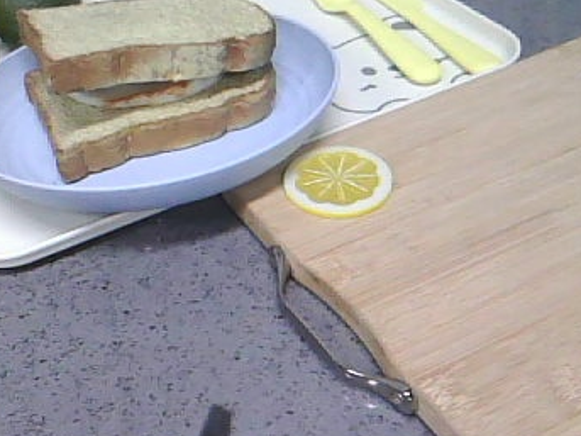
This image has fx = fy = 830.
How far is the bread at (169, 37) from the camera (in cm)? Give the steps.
True size ≈ 13.7 cm
Endpoints: (35, 52), (275, 26)
Size in pixels = √((275 - 35)² + (52 - 26)²) = 241 px
Depth = focal length · true size / size in pixels = 830 · 13.7 / 241 = 47.2 cm
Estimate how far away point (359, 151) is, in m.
0.456
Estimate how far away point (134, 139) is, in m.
0.462
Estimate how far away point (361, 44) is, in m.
0.564
